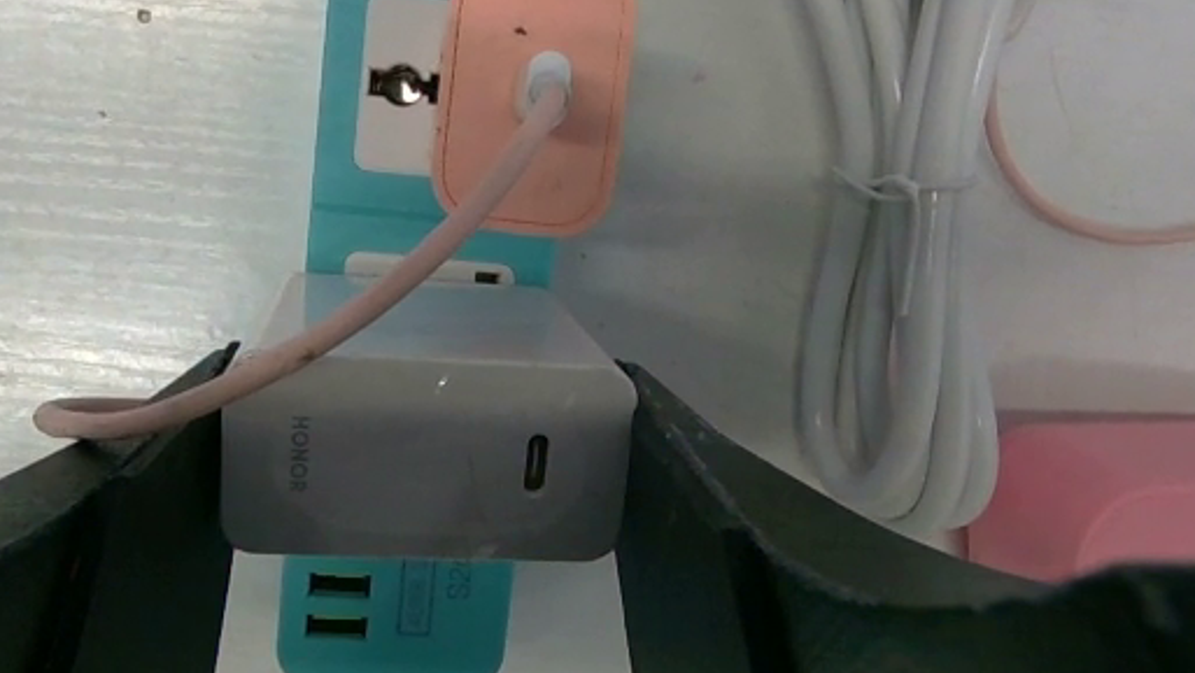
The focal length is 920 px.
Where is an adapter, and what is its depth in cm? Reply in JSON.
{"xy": [462, 429], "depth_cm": 11.9}
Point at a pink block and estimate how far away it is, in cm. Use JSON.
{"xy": [1093, 492], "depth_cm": 18.5}
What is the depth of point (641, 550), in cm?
11.5
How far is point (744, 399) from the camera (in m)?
0.223
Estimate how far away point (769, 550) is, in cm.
7.4
